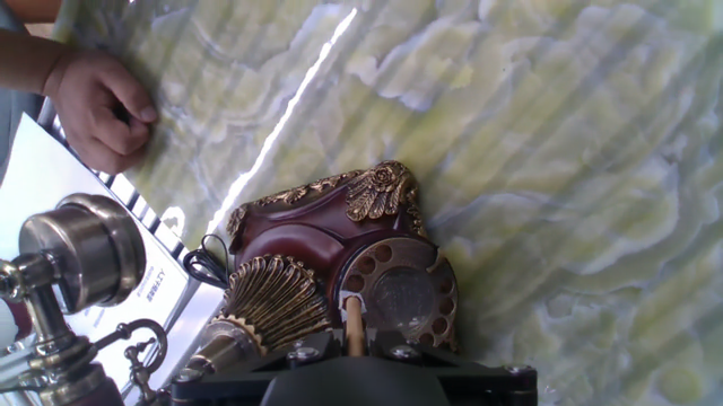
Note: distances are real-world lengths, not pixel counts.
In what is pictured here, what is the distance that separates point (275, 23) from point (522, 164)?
0.24m

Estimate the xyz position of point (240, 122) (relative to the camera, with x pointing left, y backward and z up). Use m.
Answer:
(0.117, -0.480, 0.071)

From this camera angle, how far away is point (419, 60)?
38.9 centimetres

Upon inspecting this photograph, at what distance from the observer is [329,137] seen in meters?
0.44

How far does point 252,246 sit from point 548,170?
0.744 ft

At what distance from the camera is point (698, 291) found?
0.33 meters

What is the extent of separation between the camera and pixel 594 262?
357 mm

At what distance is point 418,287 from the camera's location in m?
0.34

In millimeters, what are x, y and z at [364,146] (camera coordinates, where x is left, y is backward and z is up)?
(0, -424, 44)

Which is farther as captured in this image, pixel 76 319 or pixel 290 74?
pixel 76 319

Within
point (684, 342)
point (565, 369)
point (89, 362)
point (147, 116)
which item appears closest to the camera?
point (89, 362)

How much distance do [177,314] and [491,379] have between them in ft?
1.69

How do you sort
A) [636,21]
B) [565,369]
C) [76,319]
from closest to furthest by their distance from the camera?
1. [636,21]
2. [565,369]
3. [76,319]

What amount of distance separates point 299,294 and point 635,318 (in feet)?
0.75

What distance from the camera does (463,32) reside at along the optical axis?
0.37 meters

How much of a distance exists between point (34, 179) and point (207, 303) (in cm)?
29.7

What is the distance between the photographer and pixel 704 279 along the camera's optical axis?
0.33 metres

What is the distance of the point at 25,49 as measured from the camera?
0.50 metres

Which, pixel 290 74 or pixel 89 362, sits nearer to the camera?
pixel 89 362

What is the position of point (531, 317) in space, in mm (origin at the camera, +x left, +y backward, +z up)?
(-125, -385, -90)

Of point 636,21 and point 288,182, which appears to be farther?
point 288,182

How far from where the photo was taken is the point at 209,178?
0.51 meters

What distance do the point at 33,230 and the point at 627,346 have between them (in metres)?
0.37
